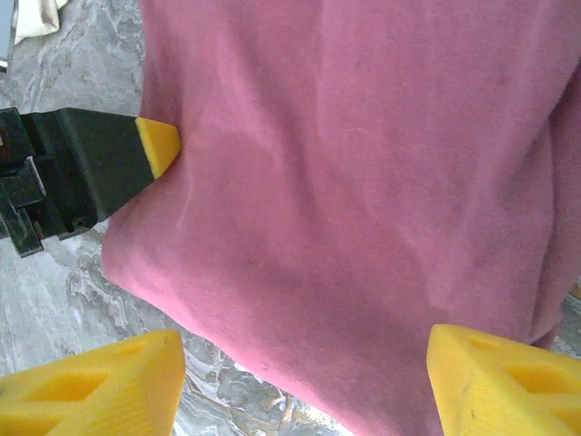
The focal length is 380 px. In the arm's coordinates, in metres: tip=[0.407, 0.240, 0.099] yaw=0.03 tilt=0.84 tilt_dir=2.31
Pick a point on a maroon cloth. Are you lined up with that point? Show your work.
Maroon cloth: pixel (391, 171)
Spot straight below the gripper: (404, 315)
Error right in the image ≈ 0.000 m
Error up in the image ≈ 0.054 m
Image right, in the arm's axes = (cos(yaw), sin(yaw)) = (cos(0.03), sin(0.03)) = (1.000, 0.030)
Image up, in the arm's axes = (-sin(yaw), cos(yaw)) = (-0.030, 1.000)
Move = error right × image right + error up × image up = 0.000 × (1.000, 0.030) + 0.054 × (-0.030, 1.000) = (-0.002, 0.054) m
Target = tip + move = (0.407, 0.240) + (-0.002, 0.054) = (0.405, 0.294) m
Distance to move = √((-0.002)² + 0.054²) = 0.054 m
Lined up (within 0.02 m)? 0.054 ≥ 0.02, so no
